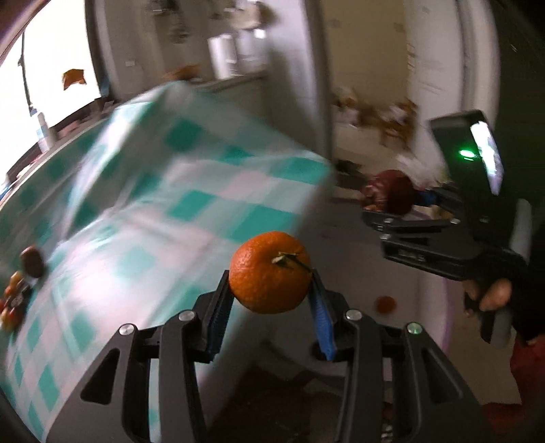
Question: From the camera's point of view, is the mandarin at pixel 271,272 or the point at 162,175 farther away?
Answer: The point at 162,175 is deeper.

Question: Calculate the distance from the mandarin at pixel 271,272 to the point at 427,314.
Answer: Roughly 38.2 cm in a straight line.

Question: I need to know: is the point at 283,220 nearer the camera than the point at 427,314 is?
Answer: Yes.

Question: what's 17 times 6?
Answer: 102

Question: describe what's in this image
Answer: A black gripper holds a round orange fruit with a stem beside a table with a green and white checked cloth, while a person's hand on the right holds another dark gripper device with a reddish round object at its tip.

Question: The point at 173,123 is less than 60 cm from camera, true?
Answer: Yes.

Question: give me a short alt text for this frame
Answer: Wrist-camera view of a gripper holding an orange fruit next to a checked tablecloth.

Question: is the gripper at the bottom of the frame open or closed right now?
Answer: It's closed around a round orange fruit.

